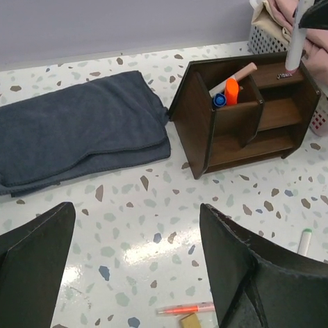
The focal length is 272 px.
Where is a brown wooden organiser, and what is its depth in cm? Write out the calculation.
Position in the image: (199, 126)
Endpoints: (175, 125), (320, 90)
Span in pixels = sqrt((320 - 175)**2 + (125 - 90)**2) = 149 px
Actual span ~ 22.8 cm
Distance from the camera = focal length * actual span / span in pixels = 272 * 22.8 / 149 = 41.6 cm
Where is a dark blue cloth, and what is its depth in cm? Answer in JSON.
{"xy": [69, 130], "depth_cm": 45.3}
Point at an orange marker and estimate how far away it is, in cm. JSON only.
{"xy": [232, 90], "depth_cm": 36.0}
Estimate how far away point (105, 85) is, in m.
0.500
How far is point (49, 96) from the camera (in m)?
0.480
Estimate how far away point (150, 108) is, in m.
0.490
